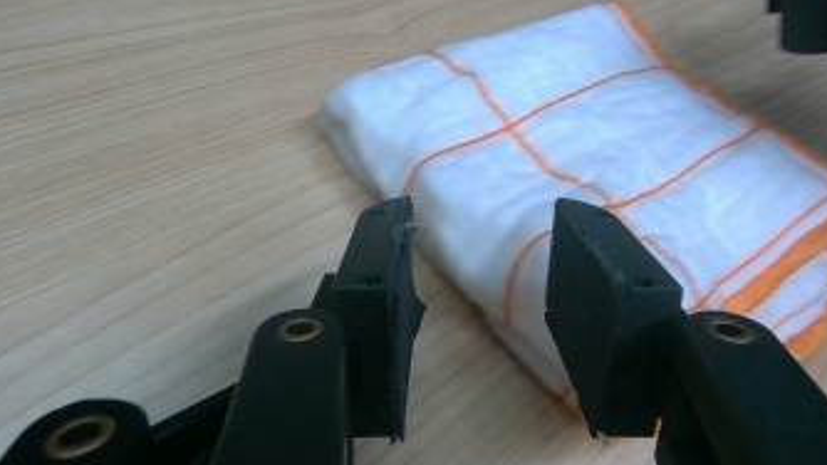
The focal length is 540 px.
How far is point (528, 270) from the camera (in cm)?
13.6
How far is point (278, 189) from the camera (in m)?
0.161
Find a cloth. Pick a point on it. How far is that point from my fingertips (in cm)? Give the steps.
Where the fingertips would meet: pixel (479, 263), depth ≈ 11.4 cm
Cloth: pixel (602, 179), depth ≈ 16.3 cm
Forward = object depth - fingertip depth = 16.3 - 11.4 = 4.9 cm
Right of the fingertips ≈ 4.2 cm
Down from the fingertips ≈ -2.2 cm
Straight-line distance = sqrt(forward^2 + right^2 + down^2) = sqrt(4.9^2 + 4.2^2 + (-2.2)^2) = 6.8 cm
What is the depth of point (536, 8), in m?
0.244
